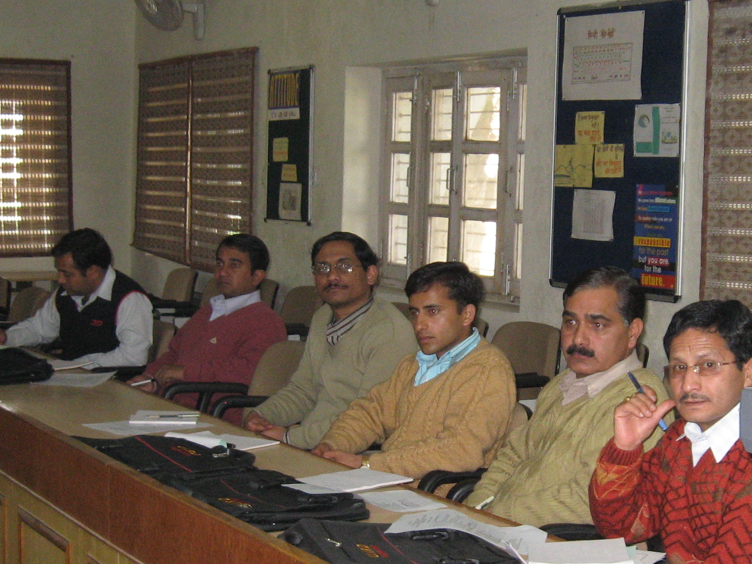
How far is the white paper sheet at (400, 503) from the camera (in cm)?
301.0
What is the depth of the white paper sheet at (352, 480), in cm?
321.3
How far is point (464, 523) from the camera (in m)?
2.658
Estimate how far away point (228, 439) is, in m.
3.746
